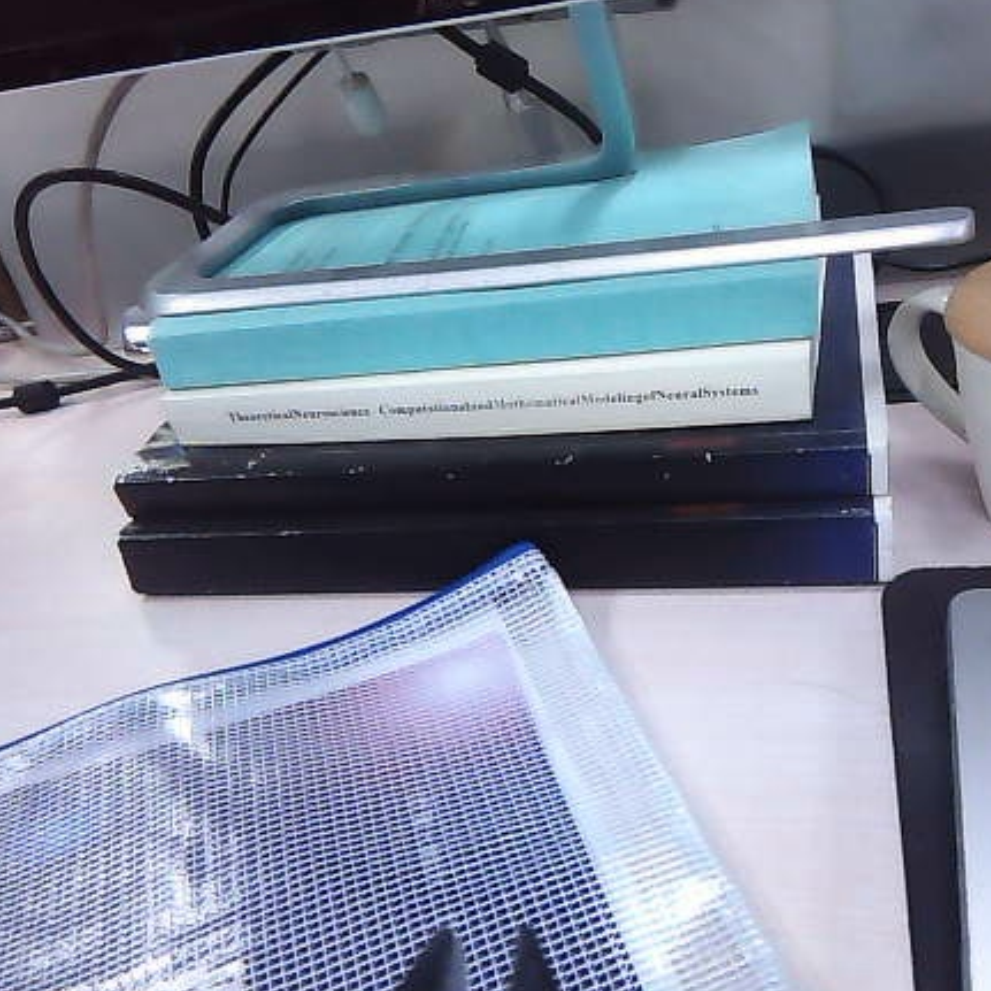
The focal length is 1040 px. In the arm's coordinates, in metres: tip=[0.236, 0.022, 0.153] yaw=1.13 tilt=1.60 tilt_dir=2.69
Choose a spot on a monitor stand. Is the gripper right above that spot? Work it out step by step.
Monitor stand: at (532, 270)
Spot straight below the gripper: below the image
Gap right in the image: about -0.022 m
Gap up in the image: about 0.312 m
Image right, in the arm's axes = (cos(yaw), sin(yaw)) = (cos(1.13), sin(1.13)) = (0.427, 0.904)
Image up, in the arm's axes = (-sin(yaw), cos(yaw)) = (-0.904, 0.427)
Move = gap right * image right + gap up * image up = -0.022 * (0.427, 0.904) + 0.312 * (-0.904, 0.427) = (-0.291, 0.113) m
Goal = tip + move = (0.236, 0.022) + (-0.291, 0.113) = (-0.055, 0.135) m
Distance to move = sqrt((-0.291)^2 + 0.113^2) = 0.312 m
Lined up (within 0.02 m)? 0.312 >= 0.02, so no
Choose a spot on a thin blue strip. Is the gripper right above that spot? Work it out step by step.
Thin blue strip: at (281, 658)
Spot straight below the gripper: below the image
Gap right in the image: about -0.128 m
Gap up in the image: about 0.236 m
Image right, in the arm's axes = (cos(yaw), sin(yaw)) = (cos(1.13), sin(1.13)) = (0.427, 0.904)
Image up, in the arm's axes = (-sin(yaw), cos(yaw)) = (-0.904, 0.427)
Move = gap right * image right + gap up * image up = -0.128 * (0.427, 0.904) + 0.236 * (-0.904, 0.427) = (-0.268, -0.015) m
Goal = tip + move = (0.236, 0.022) + (-0.268, -0.015) = (-0.032, 0.007) m
Distance to move = sqrt((-0.268)^2 + (-0.015)^2) = 0.268 m
Lined up (within 0.02 m)? 0.268 >= 0.02, so no
